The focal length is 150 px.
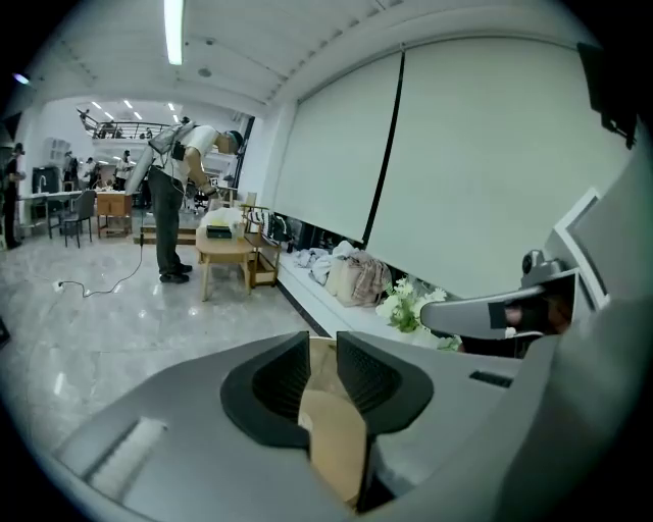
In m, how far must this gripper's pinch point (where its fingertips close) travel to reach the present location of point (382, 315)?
0.29

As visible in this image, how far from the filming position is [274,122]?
190.4cm

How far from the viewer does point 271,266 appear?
1.75 metres

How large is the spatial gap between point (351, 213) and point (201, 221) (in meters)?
2.63

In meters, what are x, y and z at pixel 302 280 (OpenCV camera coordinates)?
(-0.203, 0.192, 1.282)

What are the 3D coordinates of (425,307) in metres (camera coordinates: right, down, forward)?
(0.090, 0.045, 0.123)

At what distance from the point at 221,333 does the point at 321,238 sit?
1413 millimetres

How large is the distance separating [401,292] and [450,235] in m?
0.57

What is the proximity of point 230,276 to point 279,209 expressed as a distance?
3.691 ft

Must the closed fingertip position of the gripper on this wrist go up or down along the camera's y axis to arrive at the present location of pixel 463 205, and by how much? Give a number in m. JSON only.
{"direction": "up", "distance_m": 0.322}

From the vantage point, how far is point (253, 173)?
252.2 centimetres

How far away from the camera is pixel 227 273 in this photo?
1.64 metres

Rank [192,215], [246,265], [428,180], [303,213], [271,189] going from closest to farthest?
[428,180] → [246,265] → [303,213] → [271,189] → [192,215]

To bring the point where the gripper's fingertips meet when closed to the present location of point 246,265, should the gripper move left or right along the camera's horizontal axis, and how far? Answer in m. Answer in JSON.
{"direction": "left", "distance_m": 0.733}

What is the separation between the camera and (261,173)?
2141 millimetres

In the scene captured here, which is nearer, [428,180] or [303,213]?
[428,180]

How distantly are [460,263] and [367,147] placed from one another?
3.325 feet

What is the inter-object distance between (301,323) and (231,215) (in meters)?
2.35

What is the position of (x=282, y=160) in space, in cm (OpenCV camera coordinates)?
(-66.9, -147.5, 205.2)

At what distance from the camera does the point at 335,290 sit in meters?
0.97

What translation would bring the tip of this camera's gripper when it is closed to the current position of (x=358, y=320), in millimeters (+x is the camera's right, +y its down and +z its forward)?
(179, 312, 743)

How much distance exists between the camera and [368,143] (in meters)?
0.99

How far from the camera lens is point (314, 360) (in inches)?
20.68

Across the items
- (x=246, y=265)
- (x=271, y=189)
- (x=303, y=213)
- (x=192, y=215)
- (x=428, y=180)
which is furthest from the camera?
(x=192, y=215)

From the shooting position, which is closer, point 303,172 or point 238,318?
point 238,318

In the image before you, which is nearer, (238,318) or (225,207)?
(238,318)

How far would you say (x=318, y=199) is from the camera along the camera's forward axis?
1433 mm
